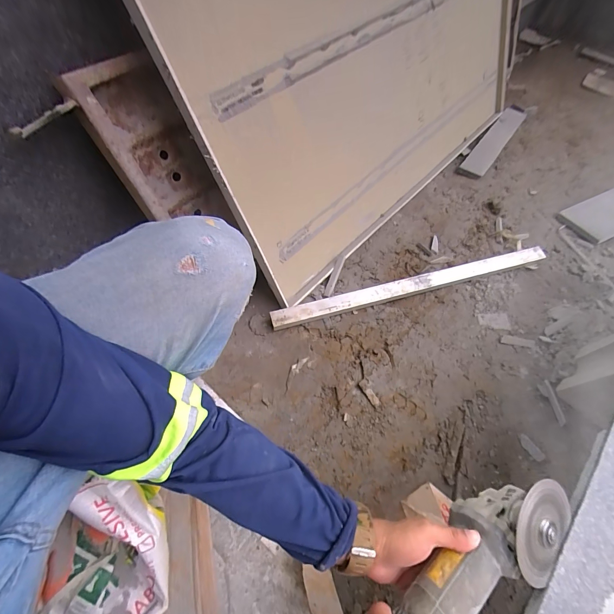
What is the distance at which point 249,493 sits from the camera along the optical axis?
1.050ft

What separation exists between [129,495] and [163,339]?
29.4 centimetres

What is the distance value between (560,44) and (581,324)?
5.423 ft

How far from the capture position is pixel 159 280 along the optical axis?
27.6 cm

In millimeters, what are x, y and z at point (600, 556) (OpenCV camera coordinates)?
(327, 278, 338)

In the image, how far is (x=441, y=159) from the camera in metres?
1.024

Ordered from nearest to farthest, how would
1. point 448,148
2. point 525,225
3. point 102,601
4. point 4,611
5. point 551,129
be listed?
point 4,611 → point 102,601 → point 525,225 → point 448,148 → point 551,129

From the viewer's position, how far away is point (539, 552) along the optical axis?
32.6 cm

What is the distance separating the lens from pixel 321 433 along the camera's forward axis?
61.9 cm

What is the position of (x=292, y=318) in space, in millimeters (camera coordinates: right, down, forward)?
(-32, 26, 706)

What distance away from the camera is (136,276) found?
275 millimetres

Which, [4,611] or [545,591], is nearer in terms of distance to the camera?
[4,611]

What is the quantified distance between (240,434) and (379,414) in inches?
14.70

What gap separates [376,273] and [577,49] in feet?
5.514

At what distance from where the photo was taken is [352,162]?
78.3 cm

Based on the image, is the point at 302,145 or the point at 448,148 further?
the point at 448,148

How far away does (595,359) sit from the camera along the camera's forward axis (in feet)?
1.992

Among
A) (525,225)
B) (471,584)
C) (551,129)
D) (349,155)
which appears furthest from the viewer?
(551,129)

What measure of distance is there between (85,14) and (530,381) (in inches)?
39.04

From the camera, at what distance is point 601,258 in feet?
2.750

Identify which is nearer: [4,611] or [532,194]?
[4,611]

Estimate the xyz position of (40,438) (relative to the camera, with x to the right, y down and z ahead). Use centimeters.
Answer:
(-18.6, 9.2, 22.1)

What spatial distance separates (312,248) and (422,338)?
33.5cm
